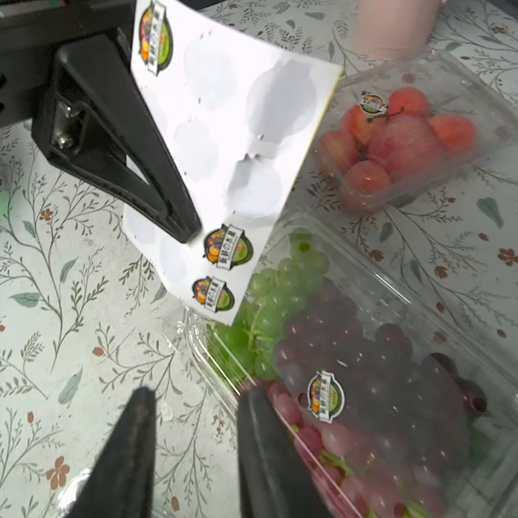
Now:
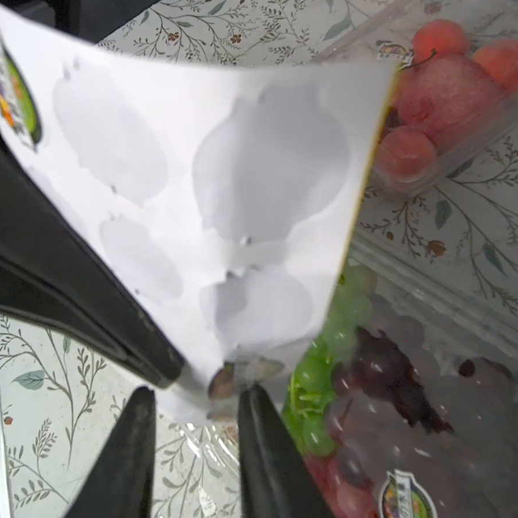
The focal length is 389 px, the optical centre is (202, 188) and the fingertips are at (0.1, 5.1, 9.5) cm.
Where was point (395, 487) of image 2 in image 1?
[320, 381]
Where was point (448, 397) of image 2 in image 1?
[366, 349]
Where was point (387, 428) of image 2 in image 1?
[319, 357]
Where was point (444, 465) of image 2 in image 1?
[355, 383]
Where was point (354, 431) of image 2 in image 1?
[295, 358]
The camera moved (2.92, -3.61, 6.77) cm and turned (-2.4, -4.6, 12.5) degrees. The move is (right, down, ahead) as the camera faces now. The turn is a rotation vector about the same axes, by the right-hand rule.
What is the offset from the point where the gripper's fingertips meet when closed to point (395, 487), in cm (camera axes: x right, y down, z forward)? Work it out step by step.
Match in image 1: (320, 381)
Lens distortion: small
Corrected for the turn = (320, 381) rotated by (2.4, 4.6, -12.5) degrees = (391, 333)
Disparity in y = 333 - 487 = -154 px
Pixels from centre = 333 - 188 = 145 px
Depth = (focal length * move down - pixels from centre * move ahead) / disparity = (389 * (-3.61) - 145 * 6.77) / (-154) = (-1404.29 - 981.65) / (-154) = -2385.94 / (-154) = 15.5 cm
Right of the camera ≈ 7.7 cm
Down from the camera ≈ 11.2 cm
Offset = (right, down, depth) - fingertips = (7.7, 11.2, 15.5) - (0.1, 5.1, 9.5) = (7.6, 6.1, 6.0) cm
Between the fingers? no
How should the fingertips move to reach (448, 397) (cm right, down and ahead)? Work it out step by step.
Match in image 1: (366, 349)
Lens distortion: small
Corrected for the turn = (366, 349) rotated by (2.4, 4.6, -12.5) degrees = (432, 293)
Disparity in y = 293 - 397 = -104 px
Pixels from centre = 293 - 188 = 105 px
Depth = (focal length * move down - pixels from centre * move ahead) / disparity = (389 * (-3.61) - 105 * 6.77) / (-104) = (-1404.29 - 710.85) / (-104) = -2115.14 / (-104) = 20.3 cm
Right of the camera ≈ 12.9 cm
Down from the camera ≈ 10.2 cm
Offset = (right, down, depth) - fingertips = (12.9, 10.2, 20.3) - (0.1, 5.1, 9.5) = (12.8, 5.1, 10.8) cm
Between the fingers? no
